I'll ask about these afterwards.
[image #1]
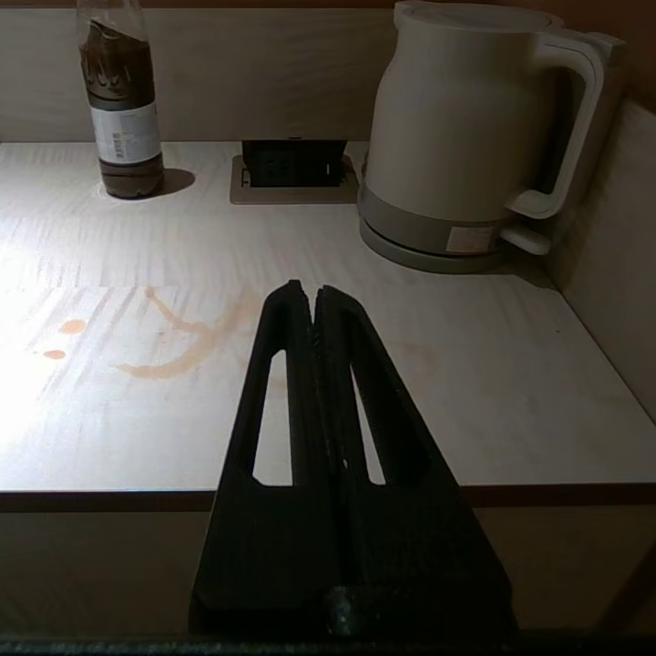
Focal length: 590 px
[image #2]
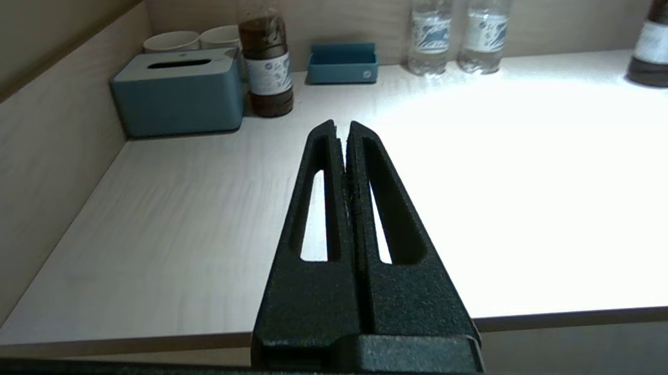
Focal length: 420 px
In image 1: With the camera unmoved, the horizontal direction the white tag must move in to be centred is right.
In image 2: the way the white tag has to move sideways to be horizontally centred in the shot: left.
